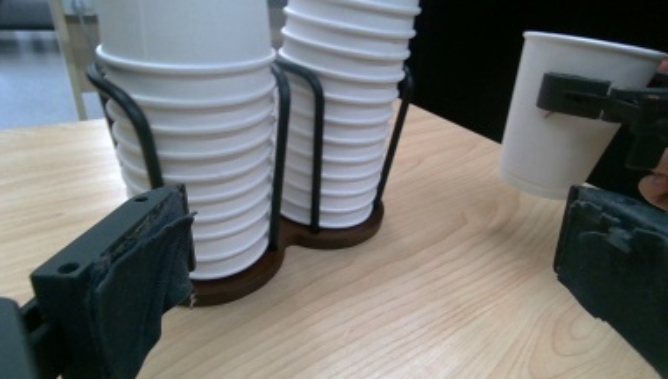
- What is the depth value of point (358, 162), in cm? Roughly is fine. Write numbers in words.
- twenty-seven centimetres
- Do you think point (274, 171) or point (14, 218) is closer to the camera?
- point (274, 171)
- Distance of point (58, 51) from the lens, in cm? Roughly is fine. Write numbers in words.
- two hundred ninety-two centimetres
- How far away does point (86, 190) sit from the point where this was shot, in cm? Roughly is fine. Write numbers in words.
- thirty-two centimetres
- I want to know how far point (156, 102) is from the camera. (in cm) Roughly is fine. Write numbers in words.
- seventeen centimetres
- Distance of point (72, 257) from the lens, in cm? Roughly is fine. Write numbers in words.
- six centimetres
